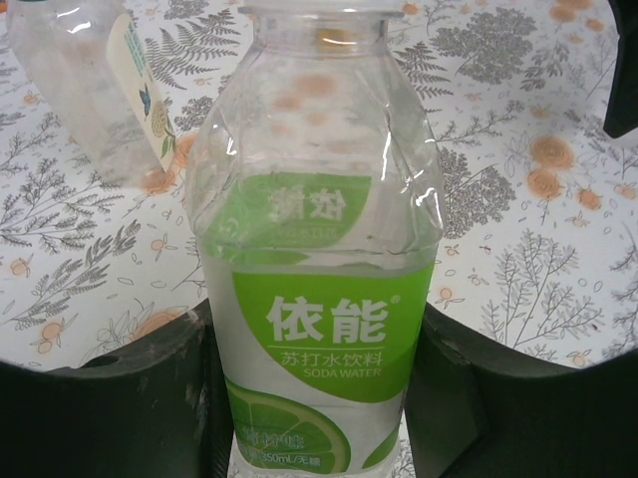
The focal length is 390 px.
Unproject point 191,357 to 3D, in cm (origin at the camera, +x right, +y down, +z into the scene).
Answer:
(-2.7, 2.6, 8.5)

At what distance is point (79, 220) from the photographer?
308 millimetres

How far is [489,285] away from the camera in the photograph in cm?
28.9

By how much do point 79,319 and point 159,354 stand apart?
0.231 meters

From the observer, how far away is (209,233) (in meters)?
0.081

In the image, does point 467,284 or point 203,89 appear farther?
point 203,89

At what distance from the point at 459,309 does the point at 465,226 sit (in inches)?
2.84

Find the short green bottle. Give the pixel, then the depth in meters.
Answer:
(314, 250), 0.077 meters

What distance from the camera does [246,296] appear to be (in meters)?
0.082

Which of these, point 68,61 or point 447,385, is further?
point 68,61

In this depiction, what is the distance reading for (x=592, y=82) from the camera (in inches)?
16.10

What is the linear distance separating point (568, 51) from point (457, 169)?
9.36 inches

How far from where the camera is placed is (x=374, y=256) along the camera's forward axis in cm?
7.8

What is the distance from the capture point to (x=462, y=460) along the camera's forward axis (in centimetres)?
7.1

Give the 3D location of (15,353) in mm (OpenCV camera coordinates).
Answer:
(-199, 75, 256)

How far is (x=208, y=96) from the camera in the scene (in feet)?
1.259

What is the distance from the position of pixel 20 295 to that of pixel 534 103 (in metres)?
0.481

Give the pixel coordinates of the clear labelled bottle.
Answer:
(91,90)

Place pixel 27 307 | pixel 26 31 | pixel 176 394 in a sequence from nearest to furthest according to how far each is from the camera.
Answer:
1. pixel 176 394
2. pixel 26 31
3. pixel 27 307
